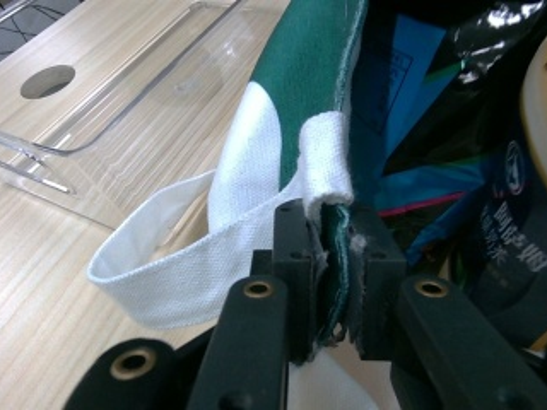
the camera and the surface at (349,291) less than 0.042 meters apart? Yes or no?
No.

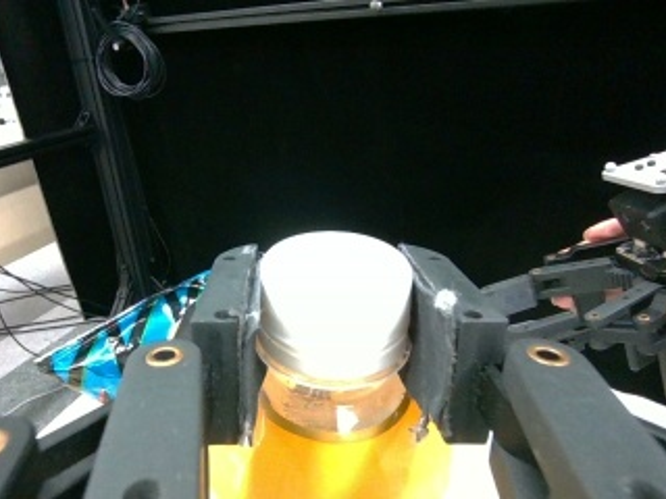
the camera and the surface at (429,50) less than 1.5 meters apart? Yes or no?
Yes.

